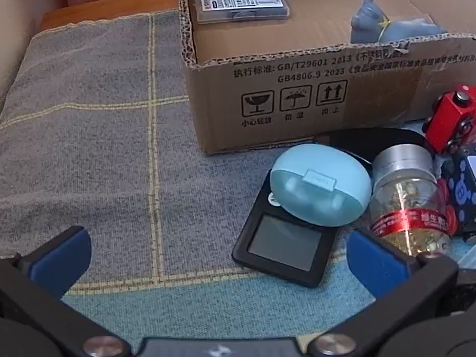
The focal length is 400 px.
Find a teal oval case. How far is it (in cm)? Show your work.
Location: (320, 191)
Edges: (272, 164), (368, 204)
Apparent size = √((368 − 272)² + (204 − 164)²) = 104 px
Real size ≈ 5.9 cm
Distance = focal length × real size / apparent size = 400 × 5.9 / 104 = 22.7 cm
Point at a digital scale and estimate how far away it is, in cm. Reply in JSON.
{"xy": [284, 247], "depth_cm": 21.2}
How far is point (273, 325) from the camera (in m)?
0.189
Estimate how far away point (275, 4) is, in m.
0.360
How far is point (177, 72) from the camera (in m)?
0.335
